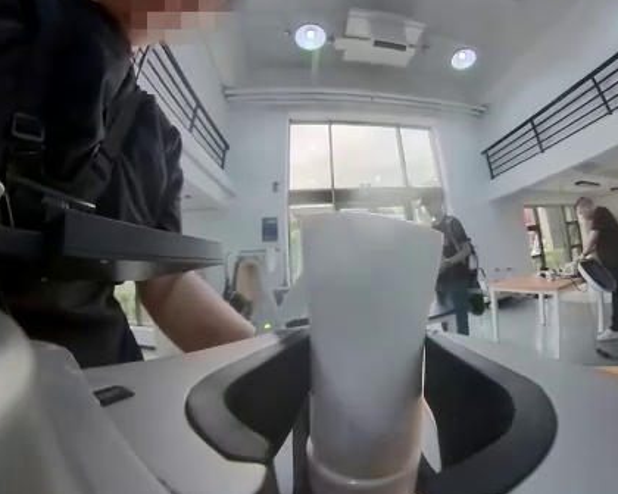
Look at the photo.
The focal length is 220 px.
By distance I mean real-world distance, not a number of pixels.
(1) What's the distance between the point at (258, 80) and the point at (424, 162)? Roughly is fine. Spell it out.
Solution: Sixteen feet
(2) Checking: how far is the point at (284, 246) from my camera right now? Roughly is fine. Spell it out.
Solution: Sixteen feet
(3) In this photo, does the point at (356, 152) lie less than 10 feet from the point the shot was taken from? Return a boolean.
Solution: False
(4) Please report the distance between the lens and the point at (424, 162). Roughly is fine. Spell it out.
Solution: Seventeen feet
(5) Depth reading at the point at (258, 80)? Roughly is fine. Spell it out.
Solution: Sixteen feet
